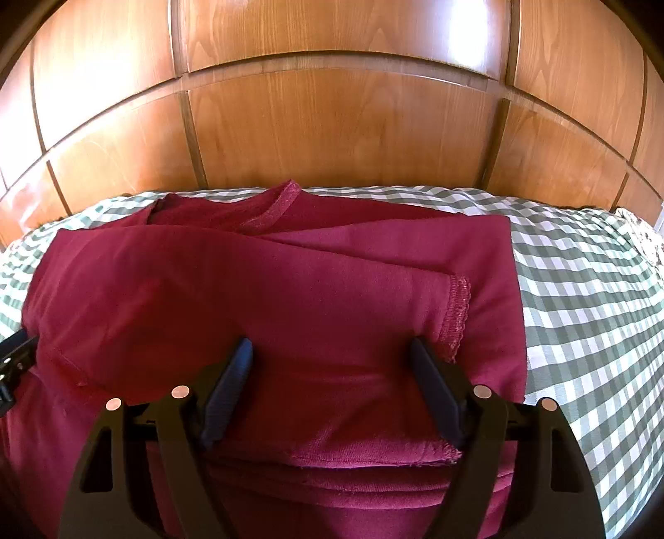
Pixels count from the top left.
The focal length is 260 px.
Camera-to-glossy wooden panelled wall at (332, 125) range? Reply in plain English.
That's 25.0 centimeters.
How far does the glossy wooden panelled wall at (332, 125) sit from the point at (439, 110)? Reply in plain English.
The distance is about 12.7 centimeters.
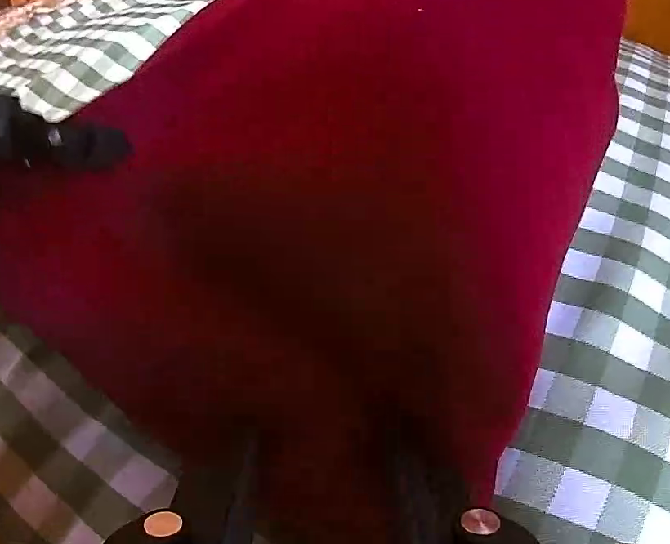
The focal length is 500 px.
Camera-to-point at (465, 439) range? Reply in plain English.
That's 11.3 centimeters.
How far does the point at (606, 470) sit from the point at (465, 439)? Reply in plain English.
The distance is about 4.6 centimeters.
